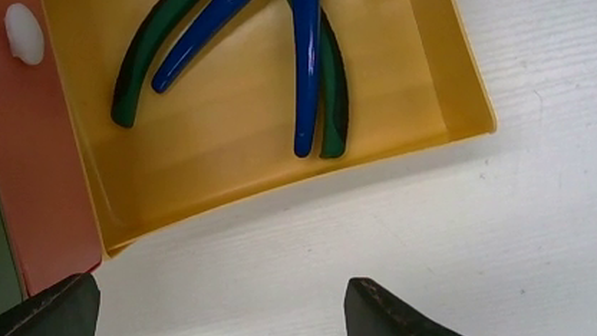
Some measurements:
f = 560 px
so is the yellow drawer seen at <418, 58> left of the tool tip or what no
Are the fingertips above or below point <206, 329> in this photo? In the photo, the fingertips are above point <206, 329>.
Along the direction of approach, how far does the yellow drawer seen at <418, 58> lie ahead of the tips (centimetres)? The along-axis distance from the fingertips to the yellow drawer seen at <418, 58> works out to 17.2 centimetres.
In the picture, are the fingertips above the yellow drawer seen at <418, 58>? No.
